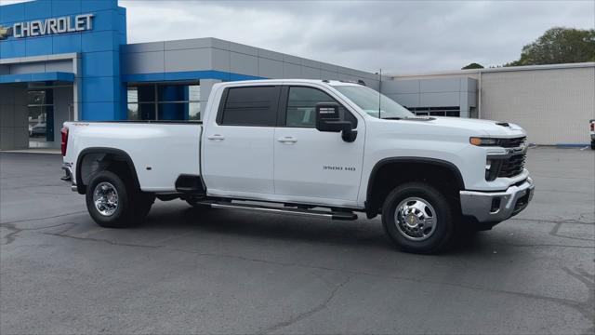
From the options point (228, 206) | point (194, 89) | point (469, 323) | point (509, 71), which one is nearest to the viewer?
point (469, 323)

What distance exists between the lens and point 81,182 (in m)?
9.15

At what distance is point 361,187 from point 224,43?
20383mm

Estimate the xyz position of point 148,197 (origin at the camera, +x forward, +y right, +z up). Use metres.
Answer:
(9.06, -2.30, -0.47)

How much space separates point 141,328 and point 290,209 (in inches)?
129

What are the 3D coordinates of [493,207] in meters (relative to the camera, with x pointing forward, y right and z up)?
(6.48, 2.16, -0.45)

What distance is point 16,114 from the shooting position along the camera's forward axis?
111ft

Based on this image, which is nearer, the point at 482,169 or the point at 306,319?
the point at 306,319

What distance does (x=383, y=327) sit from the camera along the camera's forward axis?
15.4 feet

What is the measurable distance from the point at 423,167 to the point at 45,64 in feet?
90.0

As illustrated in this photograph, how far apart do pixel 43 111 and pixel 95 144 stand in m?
28.5

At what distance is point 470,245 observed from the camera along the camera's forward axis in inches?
297

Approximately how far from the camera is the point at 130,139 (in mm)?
8586

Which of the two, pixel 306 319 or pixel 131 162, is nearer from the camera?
pixel 306 319

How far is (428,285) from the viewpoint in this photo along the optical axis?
19.0 ft

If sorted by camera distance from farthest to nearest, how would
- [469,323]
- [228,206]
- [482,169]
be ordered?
1. [228,206]
2. [482,169]
3. [469,323]

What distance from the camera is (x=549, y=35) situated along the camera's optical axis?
65.6 metres

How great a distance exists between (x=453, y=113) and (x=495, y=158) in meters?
36.4

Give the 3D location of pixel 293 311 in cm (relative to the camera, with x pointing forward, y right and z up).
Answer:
(510, -4, -125)

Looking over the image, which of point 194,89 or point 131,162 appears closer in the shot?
point 131,162

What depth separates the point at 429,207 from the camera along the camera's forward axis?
6.86 metres

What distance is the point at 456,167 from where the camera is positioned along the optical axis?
21.5 feet

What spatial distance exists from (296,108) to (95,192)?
3502mm
